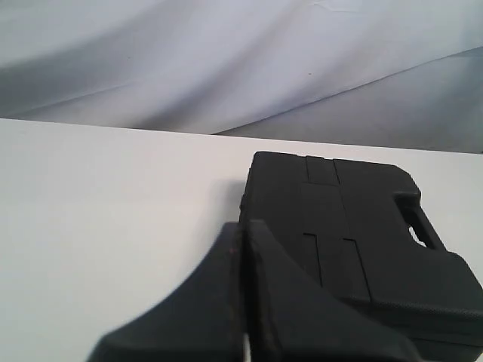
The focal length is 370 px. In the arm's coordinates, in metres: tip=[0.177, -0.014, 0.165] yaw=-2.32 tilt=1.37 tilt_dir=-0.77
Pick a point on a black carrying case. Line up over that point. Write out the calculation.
Black carrying case: pixel (355, 241)
Spot straight below the gripper: below the image
Error right in the image ≈ 0.125 m
Error up in the image ≈ 0.182 m
Image right, in the arm's axes = (cos(yaw), sin(yaw)) = (cos(-2.32), sin(-2.32)) = (-0.681, -0.732)
Image up, in the arm's axes = (-sin(yaw), cos(yaw)) = (0.732, -0.681)
Move = error right × image right + error up × image up = 0.125 × (-0.681, -0.732) + 0.182 × (0.732, -0.681) = (0.048, -0.215) m
New position = tip + move = (0.177, -0.014) + (0.048, -0.215) = (0.225, -0.229) m
Distance to move = √(0.048² + (-0.215)²) = 0.220 m
Lined up to begin with (within 0.02 m)? 0.220 ≥ 0.02, so no
